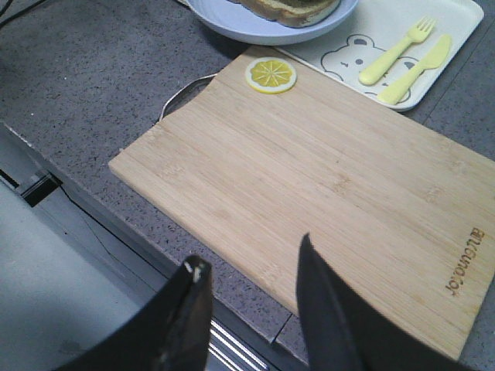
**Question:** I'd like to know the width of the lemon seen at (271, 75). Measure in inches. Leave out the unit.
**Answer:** 2.3

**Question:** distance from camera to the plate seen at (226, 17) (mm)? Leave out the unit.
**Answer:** 490

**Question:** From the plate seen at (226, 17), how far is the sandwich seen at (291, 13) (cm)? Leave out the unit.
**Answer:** 8.5

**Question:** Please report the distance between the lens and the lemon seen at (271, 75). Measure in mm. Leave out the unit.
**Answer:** 431

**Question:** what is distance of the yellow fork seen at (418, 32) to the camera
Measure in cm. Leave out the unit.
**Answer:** 49.8

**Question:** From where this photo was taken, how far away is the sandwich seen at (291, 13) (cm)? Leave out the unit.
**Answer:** 46.0

